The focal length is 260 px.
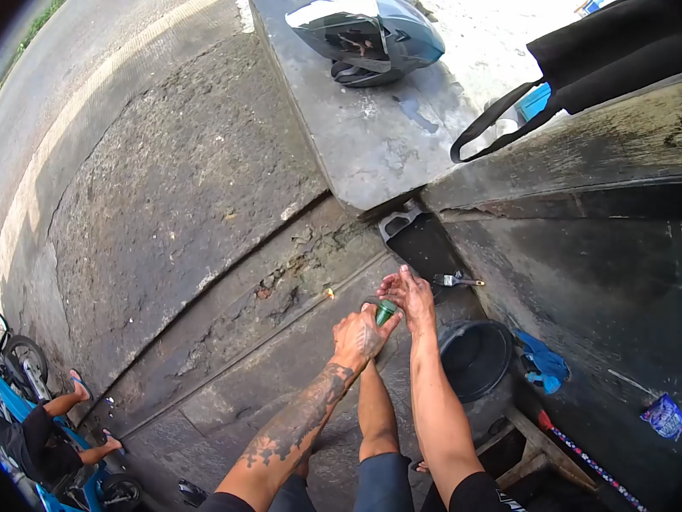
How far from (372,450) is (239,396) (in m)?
0.670

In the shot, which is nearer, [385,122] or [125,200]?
[385,122]

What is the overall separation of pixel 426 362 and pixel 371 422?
26.8cm

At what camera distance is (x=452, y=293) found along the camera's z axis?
834 mm

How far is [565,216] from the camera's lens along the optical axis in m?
0.269

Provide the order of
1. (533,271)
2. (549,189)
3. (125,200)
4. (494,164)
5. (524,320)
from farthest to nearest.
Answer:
1. (125,200)
2. (524,320)
3. (533,271)
4. (494,164)
5. (549,189)

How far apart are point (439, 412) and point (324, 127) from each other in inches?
27.41

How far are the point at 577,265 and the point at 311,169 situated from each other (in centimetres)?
80.8

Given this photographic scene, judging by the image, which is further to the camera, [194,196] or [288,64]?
[194,196]

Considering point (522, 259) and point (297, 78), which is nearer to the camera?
point (522, 259)

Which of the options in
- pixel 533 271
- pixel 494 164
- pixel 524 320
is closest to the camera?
pixel 494 164

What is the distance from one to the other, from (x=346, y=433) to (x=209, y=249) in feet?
2.943

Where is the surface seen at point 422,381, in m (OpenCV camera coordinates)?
(0.126, 0.197, 0.364)

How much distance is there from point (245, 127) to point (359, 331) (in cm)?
84.9

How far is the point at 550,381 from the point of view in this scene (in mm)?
447

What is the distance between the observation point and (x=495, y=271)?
61.4 cm

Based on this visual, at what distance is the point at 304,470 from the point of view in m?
0.600

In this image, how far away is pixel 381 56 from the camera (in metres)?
0.592

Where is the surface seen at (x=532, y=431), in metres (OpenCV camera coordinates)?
(0.771, 0.717, 0.665)

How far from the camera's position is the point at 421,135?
661 mm

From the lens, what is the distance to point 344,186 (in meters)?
0.670

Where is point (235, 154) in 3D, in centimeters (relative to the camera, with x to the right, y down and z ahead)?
(-39.3, -37.4, 86.6)

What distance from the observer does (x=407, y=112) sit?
0.659 metres
